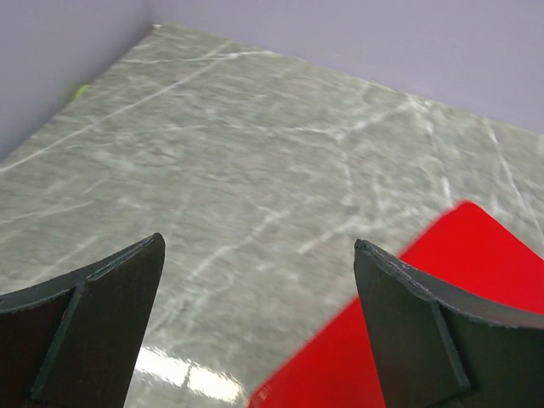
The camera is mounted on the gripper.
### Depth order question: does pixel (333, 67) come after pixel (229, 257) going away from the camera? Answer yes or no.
Yes.

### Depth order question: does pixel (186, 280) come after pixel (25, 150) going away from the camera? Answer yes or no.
No.

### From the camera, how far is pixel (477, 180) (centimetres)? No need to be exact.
42cm.

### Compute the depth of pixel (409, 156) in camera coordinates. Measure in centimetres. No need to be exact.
43cm.

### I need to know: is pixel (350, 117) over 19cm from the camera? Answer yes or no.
Yes.

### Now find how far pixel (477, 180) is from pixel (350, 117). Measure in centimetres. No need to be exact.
18cm.

